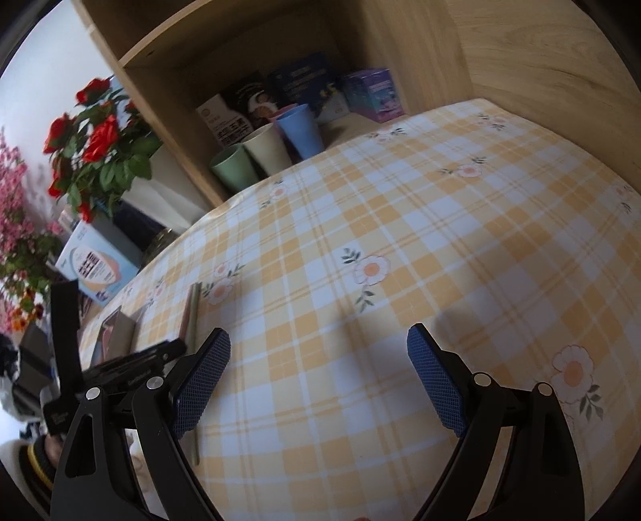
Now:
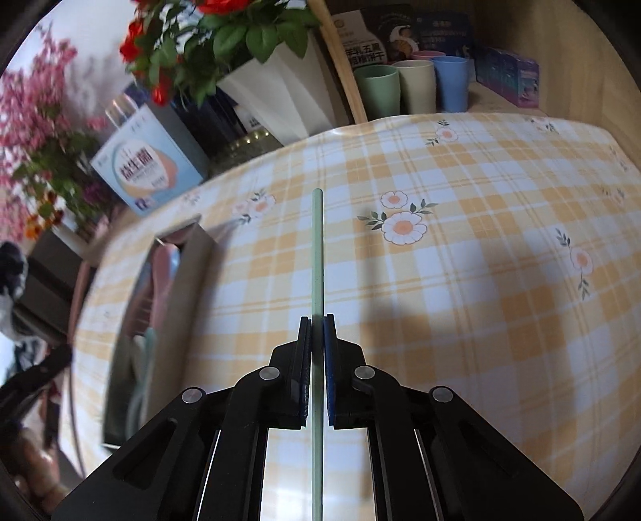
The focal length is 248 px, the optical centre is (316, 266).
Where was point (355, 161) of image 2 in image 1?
[211, 242]
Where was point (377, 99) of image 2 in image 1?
[229, 179]
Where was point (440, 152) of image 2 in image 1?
[267, 213]
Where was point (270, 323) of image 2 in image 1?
hidden
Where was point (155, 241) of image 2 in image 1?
[102, 325]
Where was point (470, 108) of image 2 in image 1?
[327, 146]
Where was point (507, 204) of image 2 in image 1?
[300, 244]
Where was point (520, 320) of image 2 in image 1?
[280, 347]
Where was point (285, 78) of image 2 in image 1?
[157, 188]
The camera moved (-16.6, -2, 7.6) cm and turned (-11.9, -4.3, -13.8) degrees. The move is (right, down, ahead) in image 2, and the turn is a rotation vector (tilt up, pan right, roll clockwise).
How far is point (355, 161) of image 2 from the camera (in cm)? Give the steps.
Same point in image 1: (211, 242)
Lens distortion: too large to triangulate
Depth ~ 28.5 cm
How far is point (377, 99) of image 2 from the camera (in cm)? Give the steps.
Same point in image 1: (229, 179)
Lens distortion: too large to triangulate
Depth ~ 29.9 cm
